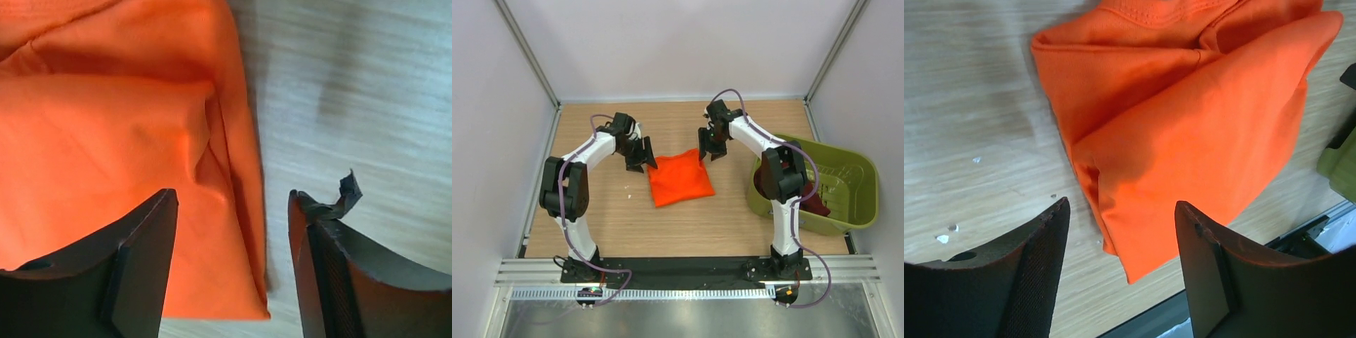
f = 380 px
### If you want to line up with the orange t-shirt at pixel [91, 133], is it a left or a right move?
Left

### Give the along-axis distance from the fingertip plane to the orange t-shirt at pixel [91, 133]. Use centimetres.
Approximately 2.6 centimeters

